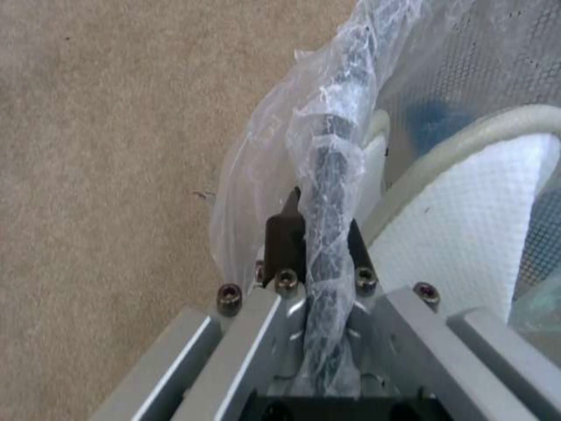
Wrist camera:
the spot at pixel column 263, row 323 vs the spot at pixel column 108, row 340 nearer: the spot at pixel column 263, row 323
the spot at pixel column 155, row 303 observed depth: 0.370 metres
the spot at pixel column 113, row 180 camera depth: 0.398 metres
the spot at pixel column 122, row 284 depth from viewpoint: 0.370 metres
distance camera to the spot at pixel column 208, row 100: 0.443 metres
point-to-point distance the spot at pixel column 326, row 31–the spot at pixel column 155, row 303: 0.419 metres
